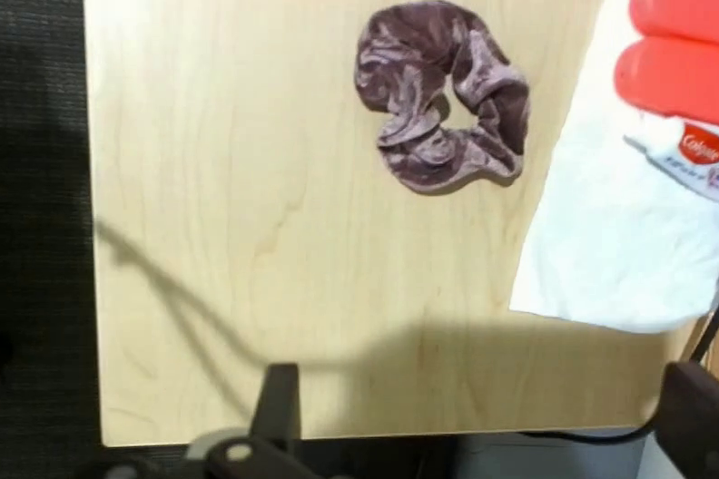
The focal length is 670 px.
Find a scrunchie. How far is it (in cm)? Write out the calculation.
Pixel: (425, 40)
Edges: (368, 107), (524, 79)
Apparent size = sqrt((524 - 368)^2 + (107 - 79)^2) = 158 px
Actual size ≈ 7.9 cm
Distance = focal length * actual size / apparent size = 670 * 7.9 / 158 = 33.5 cm
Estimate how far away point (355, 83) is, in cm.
33.6
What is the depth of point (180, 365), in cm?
36.9
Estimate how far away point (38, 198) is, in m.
1.045
